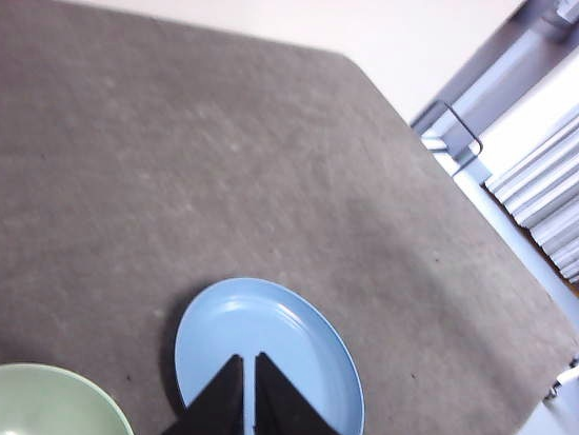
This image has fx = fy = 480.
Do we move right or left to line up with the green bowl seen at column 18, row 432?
Left, no doubt.

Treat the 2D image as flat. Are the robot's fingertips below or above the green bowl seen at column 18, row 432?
The robot's fingertips appear above the green bowl seen at column 18, row 432 in the 2D image.

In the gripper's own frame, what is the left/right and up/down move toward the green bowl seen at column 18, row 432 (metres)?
To center the green bowl seen at column 18, row 432 on the tool axis, the gripper moves 0.159 metres to the left and 0.158 metres down.

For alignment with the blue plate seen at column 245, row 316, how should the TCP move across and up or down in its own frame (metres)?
The alignment correction needed for the blue plate seen at column 245, row 316 in gripper coordinates is 0.005 metres to the left and 0.156 metres down.

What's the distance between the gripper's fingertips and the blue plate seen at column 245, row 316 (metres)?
The fingertips are 0.358 metres from the blue plate seen at column 245, row 316.

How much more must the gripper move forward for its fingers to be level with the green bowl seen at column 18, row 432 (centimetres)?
About 15.9 centimetres along the axis.

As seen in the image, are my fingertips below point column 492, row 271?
Yes.

